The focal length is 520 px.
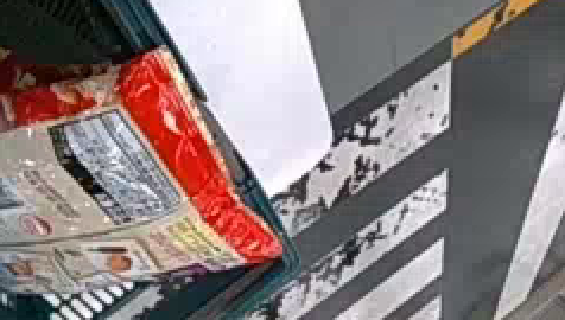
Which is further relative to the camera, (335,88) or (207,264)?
(335,88)

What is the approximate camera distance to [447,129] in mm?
2278

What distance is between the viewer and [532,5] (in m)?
2.043

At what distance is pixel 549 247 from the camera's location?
4832 millimetres

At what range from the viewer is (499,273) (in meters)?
4.458

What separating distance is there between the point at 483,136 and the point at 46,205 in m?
2.541

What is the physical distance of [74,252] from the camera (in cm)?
26.3

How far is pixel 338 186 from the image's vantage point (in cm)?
208.0

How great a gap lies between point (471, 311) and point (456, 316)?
1.011 ft

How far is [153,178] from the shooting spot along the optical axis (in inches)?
9.06

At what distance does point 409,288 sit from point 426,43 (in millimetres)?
1979

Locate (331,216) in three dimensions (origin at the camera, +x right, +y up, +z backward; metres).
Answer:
(0.211, -0.246, -2.200)

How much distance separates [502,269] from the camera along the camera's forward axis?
437.2cm

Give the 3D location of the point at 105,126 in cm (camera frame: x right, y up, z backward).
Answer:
(-7.0, 1.3, -20.8)

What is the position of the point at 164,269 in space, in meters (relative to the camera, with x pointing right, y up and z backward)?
(-0.064, -0.060, -0.280)

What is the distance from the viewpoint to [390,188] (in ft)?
7.662

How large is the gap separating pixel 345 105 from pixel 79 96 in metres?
1.612

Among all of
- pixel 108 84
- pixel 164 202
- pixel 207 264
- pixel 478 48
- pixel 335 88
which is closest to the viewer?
pixel 108 84

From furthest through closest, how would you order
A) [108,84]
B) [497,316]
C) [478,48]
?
[497,316], [478,48], [108,84]

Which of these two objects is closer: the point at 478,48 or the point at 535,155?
the point at 478,48

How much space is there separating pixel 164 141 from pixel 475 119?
2363 mm

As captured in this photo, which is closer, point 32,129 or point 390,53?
point 32,129

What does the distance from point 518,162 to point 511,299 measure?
3023mm
